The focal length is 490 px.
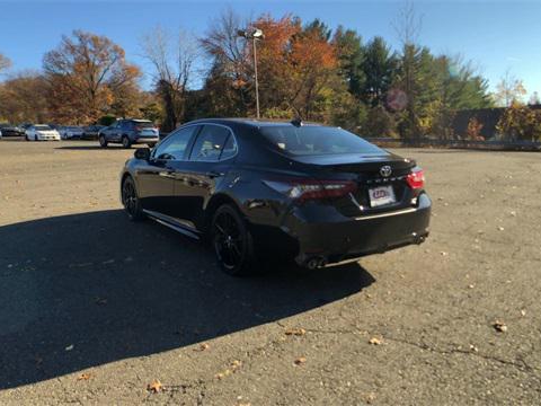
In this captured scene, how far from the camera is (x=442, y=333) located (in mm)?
3552

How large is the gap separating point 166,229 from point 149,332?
338 centimetres

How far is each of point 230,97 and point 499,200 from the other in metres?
38.6

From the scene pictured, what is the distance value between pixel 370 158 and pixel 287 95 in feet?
135

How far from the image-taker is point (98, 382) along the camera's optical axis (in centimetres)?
303

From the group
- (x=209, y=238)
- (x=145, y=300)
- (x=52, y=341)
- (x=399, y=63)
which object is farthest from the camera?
(x=399, y=63)

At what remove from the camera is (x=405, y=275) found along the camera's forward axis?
4846mm

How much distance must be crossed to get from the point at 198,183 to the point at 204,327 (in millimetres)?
1975

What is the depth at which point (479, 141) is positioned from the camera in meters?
26.7

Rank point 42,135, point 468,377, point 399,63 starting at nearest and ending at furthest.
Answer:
point 468,377, point 42,135, point 399,63

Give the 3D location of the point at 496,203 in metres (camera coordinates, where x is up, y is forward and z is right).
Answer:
(-0.01, 8.72, 4.11)

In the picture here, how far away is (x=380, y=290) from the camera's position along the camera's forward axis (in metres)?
4.46

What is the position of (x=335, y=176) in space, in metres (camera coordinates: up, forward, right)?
(0.22, 4.06, 0.54)

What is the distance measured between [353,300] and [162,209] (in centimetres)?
308

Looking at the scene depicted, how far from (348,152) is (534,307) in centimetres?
211

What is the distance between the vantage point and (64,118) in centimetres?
6835

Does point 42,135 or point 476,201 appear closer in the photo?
point 476,201

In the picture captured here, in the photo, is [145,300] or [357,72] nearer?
[145,300]

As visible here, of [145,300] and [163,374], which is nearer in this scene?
[163,374]

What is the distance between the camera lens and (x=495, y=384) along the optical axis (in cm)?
286

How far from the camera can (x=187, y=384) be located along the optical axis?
9.79 feet

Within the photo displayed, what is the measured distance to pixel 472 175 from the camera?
13.2 m

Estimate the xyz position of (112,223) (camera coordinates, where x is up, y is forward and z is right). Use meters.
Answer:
(-0.31, 7.38, -2.37)
